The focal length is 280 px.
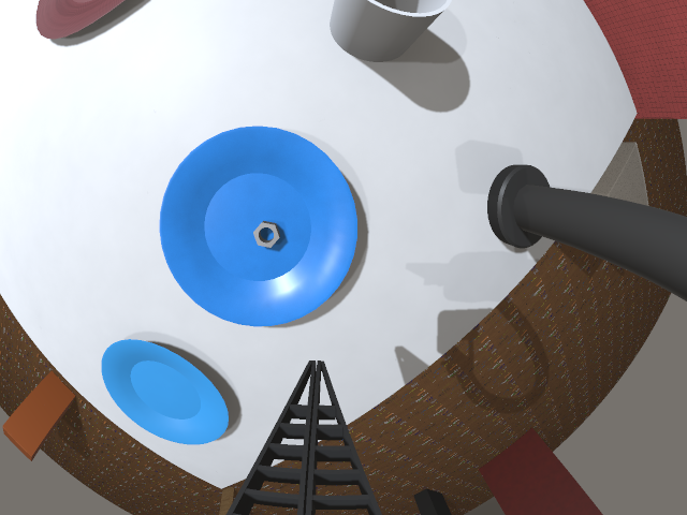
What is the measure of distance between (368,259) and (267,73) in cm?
19.0

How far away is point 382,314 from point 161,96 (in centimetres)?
30.0

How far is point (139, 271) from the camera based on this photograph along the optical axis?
0.22 m

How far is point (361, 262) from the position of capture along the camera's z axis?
25.0cm

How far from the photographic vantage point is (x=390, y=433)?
4.940 feet

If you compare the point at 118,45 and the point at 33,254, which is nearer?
the point at 118,45

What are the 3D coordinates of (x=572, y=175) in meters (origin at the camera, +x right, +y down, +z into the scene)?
(0.299, -0.107, 0.261)

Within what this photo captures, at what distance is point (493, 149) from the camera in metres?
0.24

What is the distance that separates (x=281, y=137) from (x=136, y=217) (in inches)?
6.18

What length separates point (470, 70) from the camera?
0.694 feet

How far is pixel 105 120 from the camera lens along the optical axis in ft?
0.57

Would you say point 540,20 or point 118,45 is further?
point 540,20

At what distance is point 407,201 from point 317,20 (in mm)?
190

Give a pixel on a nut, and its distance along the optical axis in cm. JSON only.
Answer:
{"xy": [261, 239], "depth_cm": 22.0}

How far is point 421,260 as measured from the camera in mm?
259

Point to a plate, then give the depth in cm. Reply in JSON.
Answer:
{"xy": [231, 212], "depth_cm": 21.7}

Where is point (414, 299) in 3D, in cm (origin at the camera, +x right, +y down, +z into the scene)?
(7.2, 4.3, 27.0)

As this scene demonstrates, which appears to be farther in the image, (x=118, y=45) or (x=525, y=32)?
(x=525, y=32)

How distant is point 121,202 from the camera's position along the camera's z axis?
0.654 ft
